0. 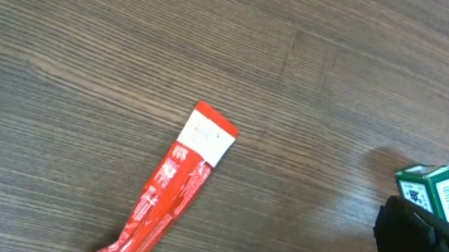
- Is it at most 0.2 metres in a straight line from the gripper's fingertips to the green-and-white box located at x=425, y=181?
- No.
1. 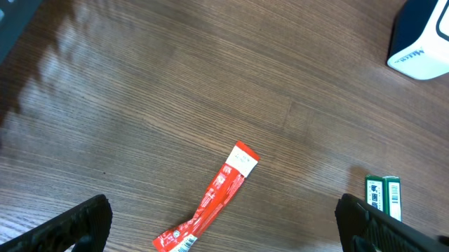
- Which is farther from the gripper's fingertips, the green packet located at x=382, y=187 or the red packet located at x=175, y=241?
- The green packet.
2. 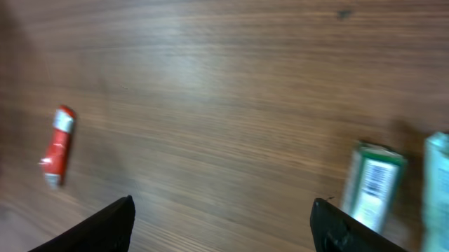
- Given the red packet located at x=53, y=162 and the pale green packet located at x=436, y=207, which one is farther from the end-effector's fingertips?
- The red packet.
